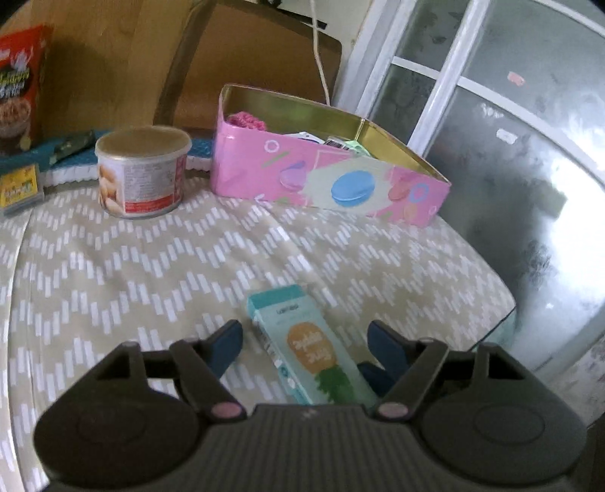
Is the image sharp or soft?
Soft
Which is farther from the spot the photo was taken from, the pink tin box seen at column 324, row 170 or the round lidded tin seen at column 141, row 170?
the pink tin box
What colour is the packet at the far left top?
Red
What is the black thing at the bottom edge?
A robot gripper
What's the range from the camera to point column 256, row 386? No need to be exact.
around 14 centimetres
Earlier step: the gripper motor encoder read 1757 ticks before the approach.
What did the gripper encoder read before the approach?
The gripper encoder read 1757 ticks.
